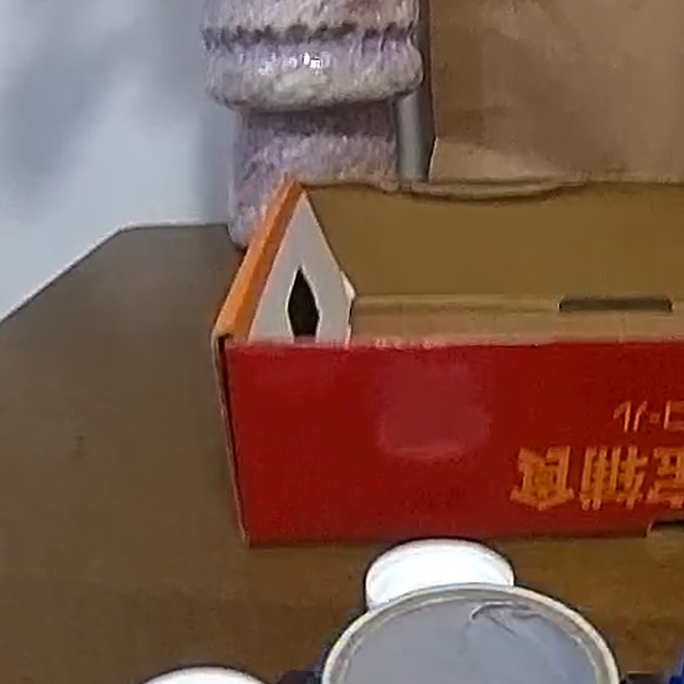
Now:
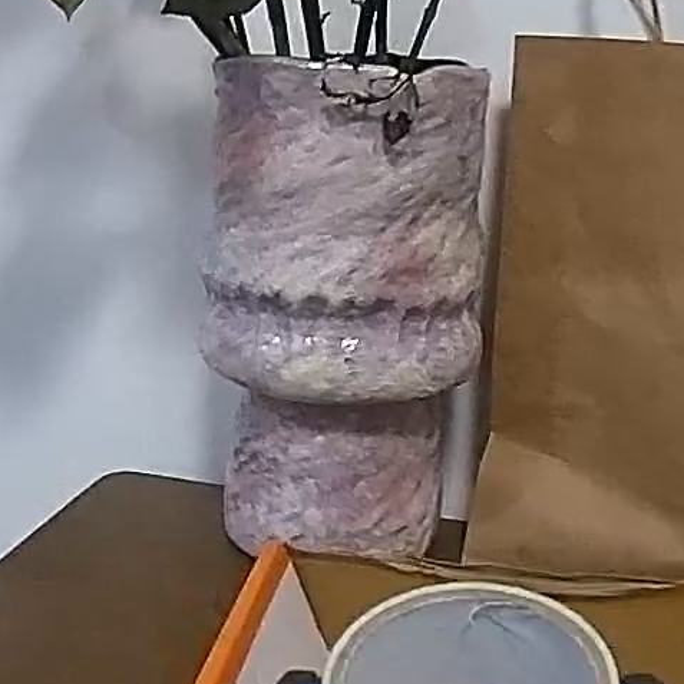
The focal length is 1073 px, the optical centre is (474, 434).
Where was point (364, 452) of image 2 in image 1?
[341, 149]
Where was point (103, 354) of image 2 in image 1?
[110, 135]
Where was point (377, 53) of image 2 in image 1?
out of view
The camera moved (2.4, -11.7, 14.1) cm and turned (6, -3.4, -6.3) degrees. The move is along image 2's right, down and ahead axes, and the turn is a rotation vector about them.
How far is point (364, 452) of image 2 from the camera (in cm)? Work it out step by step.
Match in image 1: (341, 149)
Lens distortion: too large to triangulate
Estimated depth ≈ 49.2 cm
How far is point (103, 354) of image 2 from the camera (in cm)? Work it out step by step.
Match in image 1: (110, 135)
Lens distortion: too large to triangulate
Estimated depth ≈ 62.1 cm
